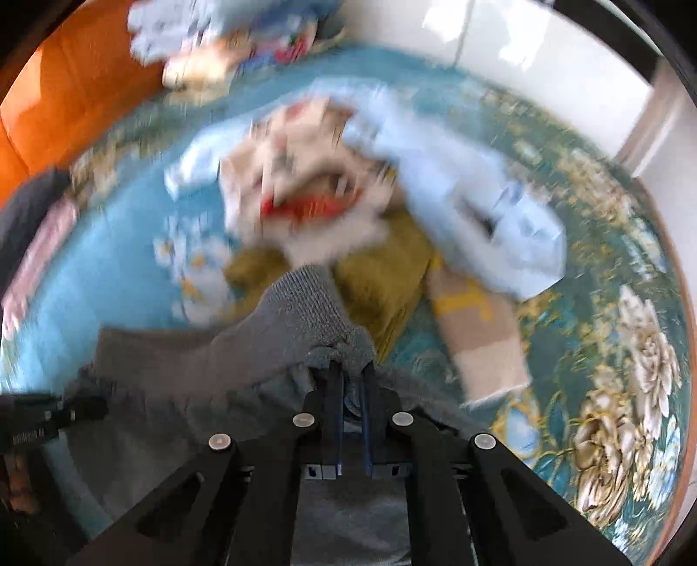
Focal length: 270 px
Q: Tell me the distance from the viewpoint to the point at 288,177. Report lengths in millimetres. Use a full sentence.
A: Along the camera's viewing axis, the point at 288,177 is 220 mm out.
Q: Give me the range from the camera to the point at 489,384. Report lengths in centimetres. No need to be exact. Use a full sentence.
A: Seen from the camera, the point at 489,384 lies at a depth of 22 cm.
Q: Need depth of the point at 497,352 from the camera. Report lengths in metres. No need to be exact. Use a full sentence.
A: The z-distance from the camera to the point at 497,352 is 0.24 m.
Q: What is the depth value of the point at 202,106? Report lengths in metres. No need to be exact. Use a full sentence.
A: From the viewpoint of this photo, the point at 202,106 is 0.52 m away.
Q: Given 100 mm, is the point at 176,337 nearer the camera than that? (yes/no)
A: No
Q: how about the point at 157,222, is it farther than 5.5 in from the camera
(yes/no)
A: Yes
